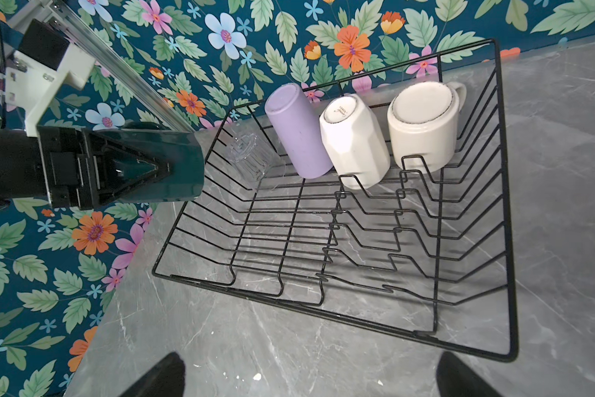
[request] If the robot picked up the mug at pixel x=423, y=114, which way would it have to carry it in the image to reach the dish rack at pixel x=390, y=259, down or up?
[reply] down
[request] Compared with the dish rack at pixel x=390, y=259, is the gripper farther left? True or false?
[reply] true
[request] which way sideways does the mug need to go in the picture to line up with the gripper?
[reply] left
[request] would the gripper's fingertips end up short of the mug after going 42 cm forward? True or false?
[reply] false
